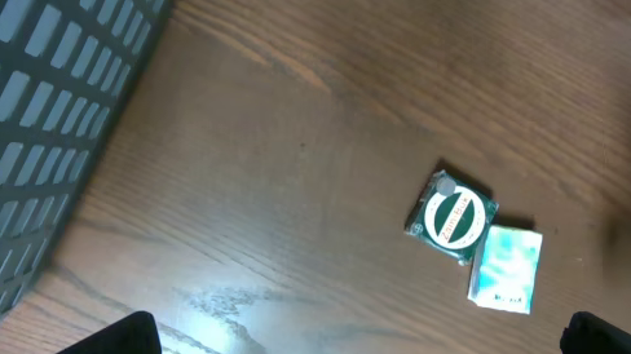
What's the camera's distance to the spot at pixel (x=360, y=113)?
39.3 centimeters
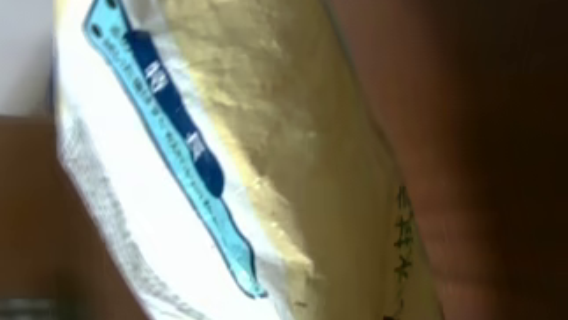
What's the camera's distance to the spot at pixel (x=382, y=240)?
8.9 centimeters
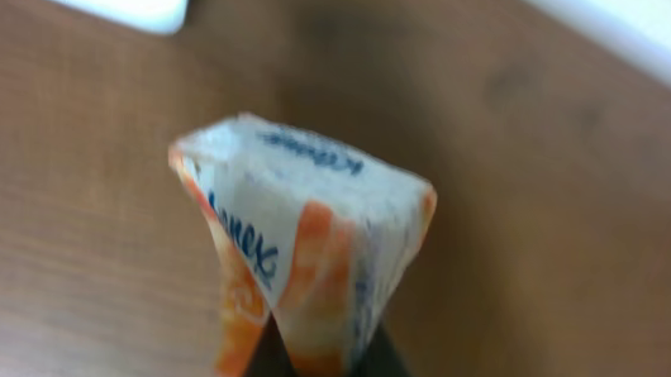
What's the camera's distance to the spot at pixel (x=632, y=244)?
33.6 centimeters
